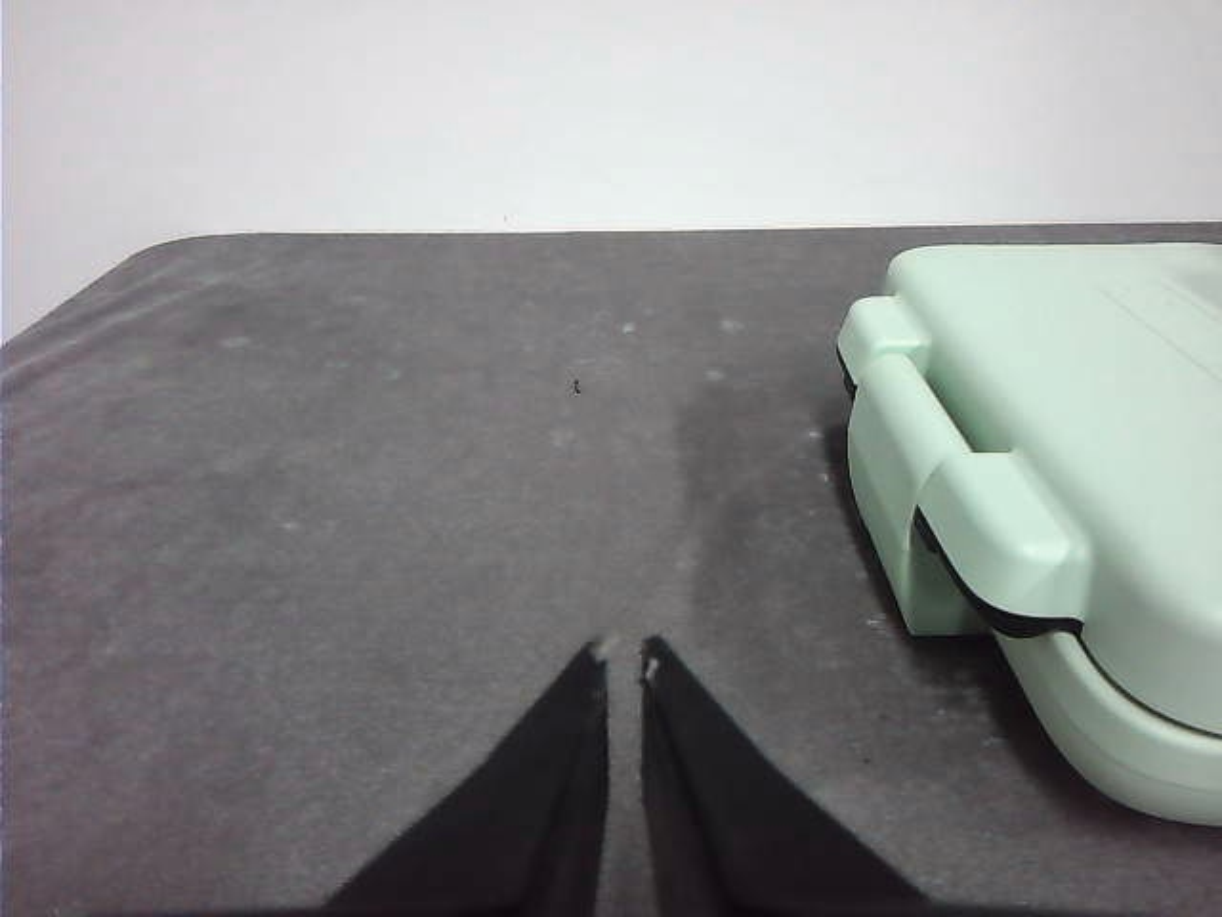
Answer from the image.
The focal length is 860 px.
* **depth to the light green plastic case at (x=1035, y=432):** 9.9 in
